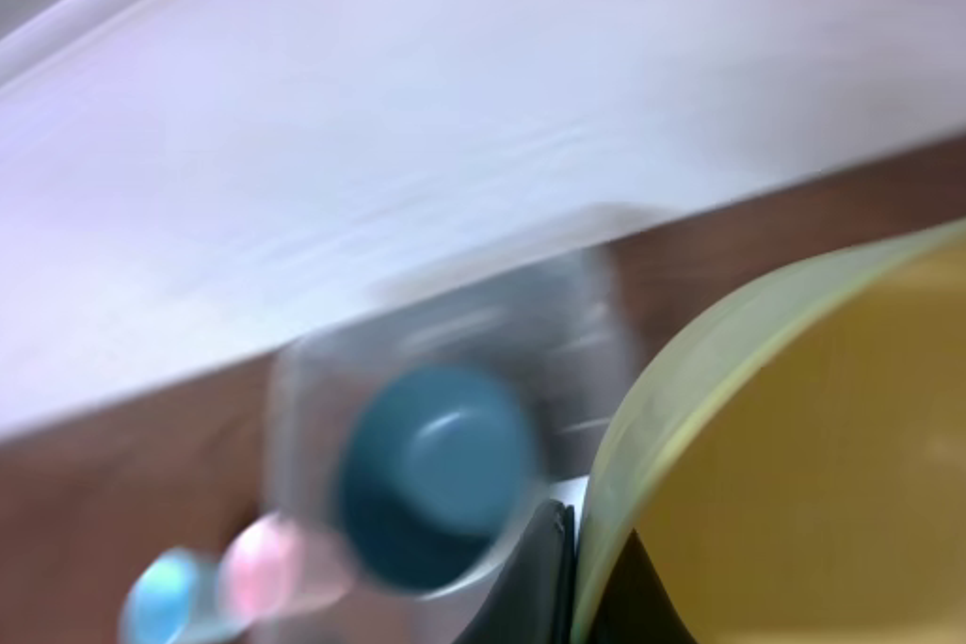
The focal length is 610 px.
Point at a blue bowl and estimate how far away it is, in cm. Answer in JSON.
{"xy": [435, 473], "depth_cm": 50.2}
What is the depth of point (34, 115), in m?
0.35
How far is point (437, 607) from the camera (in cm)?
51.2
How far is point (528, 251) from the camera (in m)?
0.56
